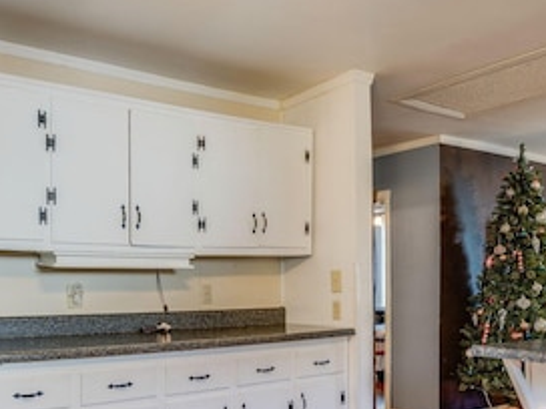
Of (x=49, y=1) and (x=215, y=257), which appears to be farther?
(x=215, y=257)

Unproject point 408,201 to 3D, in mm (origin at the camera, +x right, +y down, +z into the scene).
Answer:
(1096, 0, 5291)

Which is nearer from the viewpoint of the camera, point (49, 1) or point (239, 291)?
point (49, 1)

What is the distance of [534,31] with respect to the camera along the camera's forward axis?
3.19m

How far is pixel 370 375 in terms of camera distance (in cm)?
347

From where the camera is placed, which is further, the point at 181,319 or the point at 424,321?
the point at 424,321

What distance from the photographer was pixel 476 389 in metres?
5.10

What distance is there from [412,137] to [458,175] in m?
0.49

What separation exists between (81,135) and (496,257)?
3.33 metres

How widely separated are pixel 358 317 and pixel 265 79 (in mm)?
1463

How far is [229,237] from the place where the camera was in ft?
11.0

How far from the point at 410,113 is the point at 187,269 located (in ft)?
6.57

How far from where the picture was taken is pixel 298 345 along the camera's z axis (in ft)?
10.4

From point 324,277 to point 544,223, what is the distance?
6.85 feet

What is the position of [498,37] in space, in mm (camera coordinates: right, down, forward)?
(1073, -791, 3243)

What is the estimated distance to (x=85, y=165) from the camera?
2.88 meters

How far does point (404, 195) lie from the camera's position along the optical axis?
5.34 m

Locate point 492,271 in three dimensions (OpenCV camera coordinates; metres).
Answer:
(1.65, 0.54, 4.87)

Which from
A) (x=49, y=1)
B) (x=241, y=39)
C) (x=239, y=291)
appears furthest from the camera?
(x=239, y=291)

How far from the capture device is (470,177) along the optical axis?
5356 mm

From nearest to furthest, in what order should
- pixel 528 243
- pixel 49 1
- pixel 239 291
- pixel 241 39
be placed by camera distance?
1. pixel 49 1
2. pixel 241 39
3. pixel 239 291
4. pixel 528 243

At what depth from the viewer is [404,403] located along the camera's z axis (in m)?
5.07

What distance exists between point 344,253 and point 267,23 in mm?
1324
